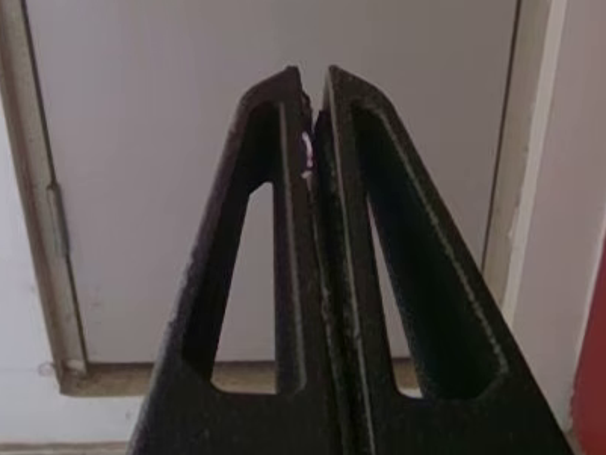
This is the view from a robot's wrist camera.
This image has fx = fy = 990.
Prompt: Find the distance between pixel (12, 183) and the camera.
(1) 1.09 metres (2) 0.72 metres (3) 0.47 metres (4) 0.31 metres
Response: 1

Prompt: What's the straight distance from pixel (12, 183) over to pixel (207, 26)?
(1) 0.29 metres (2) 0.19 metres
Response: 1

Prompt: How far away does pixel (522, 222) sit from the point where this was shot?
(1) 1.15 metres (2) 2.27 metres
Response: 1

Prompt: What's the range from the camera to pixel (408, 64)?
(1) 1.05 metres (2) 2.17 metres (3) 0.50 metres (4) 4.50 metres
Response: 1

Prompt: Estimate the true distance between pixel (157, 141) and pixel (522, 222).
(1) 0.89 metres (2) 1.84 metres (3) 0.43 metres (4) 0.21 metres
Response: 3

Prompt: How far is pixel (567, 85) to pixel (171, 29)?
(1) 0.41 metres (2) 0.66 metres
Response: 1

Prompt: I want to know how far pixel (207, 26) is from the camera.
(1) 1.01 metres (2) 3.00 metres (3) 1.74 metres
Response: 1

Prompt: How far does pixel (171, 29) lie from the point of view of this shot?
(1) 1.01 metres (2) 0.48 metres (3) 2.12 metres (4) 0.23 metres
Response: 1

